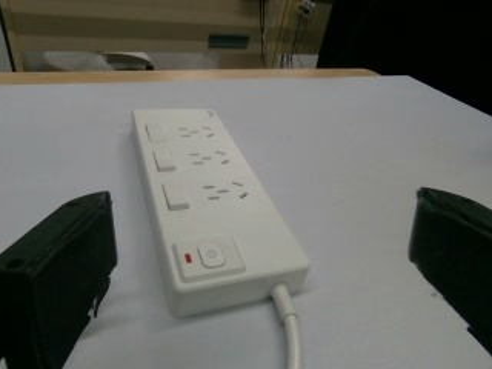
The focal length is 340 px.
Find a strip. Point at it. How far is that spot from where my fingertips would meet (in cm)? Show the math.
Where the fingertips would meet: at (256, 206), depth: about 11.4 cm
Strip: at (212, 200), depth: about 23.9 cm
Forward = object depth - fingertip depth = 23.9 - 11.4 = 12.5 cm
Right of the fingertips: about -2.0 cm
Down from the fingertips: about 0.4 cm
Total distance = sqrt(forward^2 + right^2 + down^2) = sqrt(12.5^2 + (-2.0)^2 + 0.4^2) = 12.7 cm
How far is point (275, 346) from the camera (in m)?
0.186
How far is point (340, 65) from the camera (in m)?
1.548
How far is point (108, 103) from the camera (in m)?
0.385
